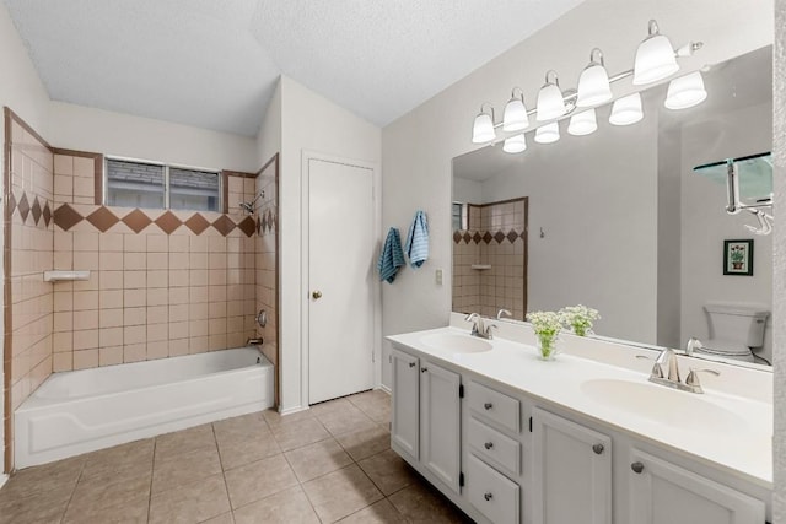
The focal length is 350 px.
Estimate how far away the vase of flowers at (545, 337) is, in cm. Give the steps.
Opposite edges: (536, 311), (552, 357)
Physical size: about 23.6 cm
Size in pixels = sqrt((552 - 536)^2 + (357 - 311)^2) = 49 px
Depth = focal length * physical size / size in pixels = 350 * 23.6 / 49 = 168.6 cm
